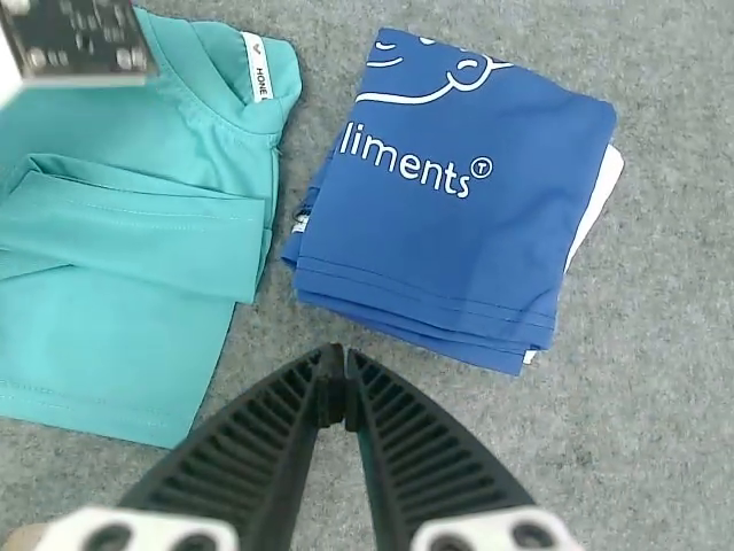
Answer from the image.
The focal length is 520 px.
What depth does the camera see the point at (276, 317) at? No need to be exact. 12 inches
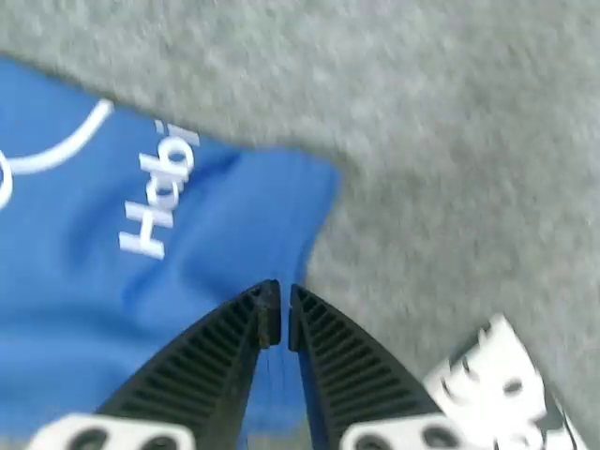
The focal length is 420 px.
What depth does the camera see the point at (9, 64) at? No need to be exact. 7 inches
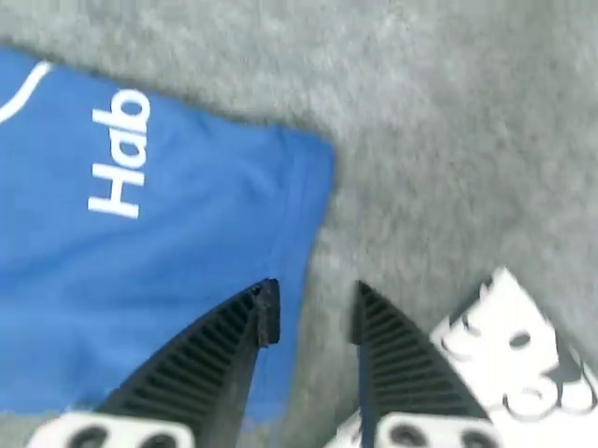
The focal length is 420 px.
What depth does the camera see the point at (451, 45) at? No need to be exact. 7 inches
